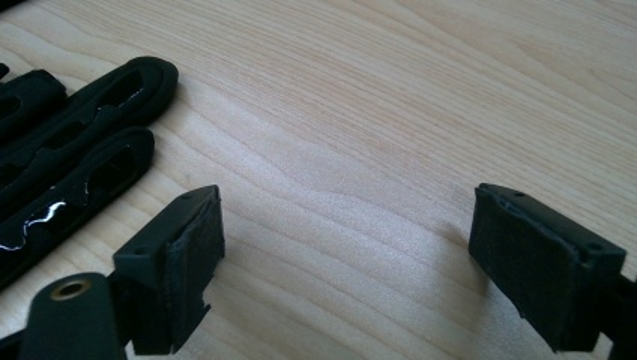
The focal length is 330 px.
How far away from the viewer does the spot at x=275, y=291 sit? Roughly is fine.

10 cm.

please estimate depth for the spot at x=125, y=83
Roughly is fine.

12 cm.

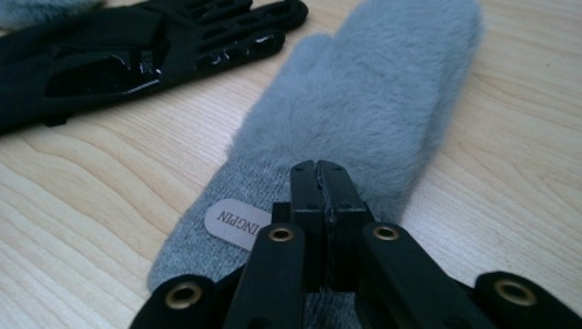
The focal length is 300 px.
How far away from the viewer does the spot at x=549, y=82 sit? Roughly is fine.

18 cm.

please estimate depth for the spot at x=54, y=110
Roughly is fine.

17 cm.

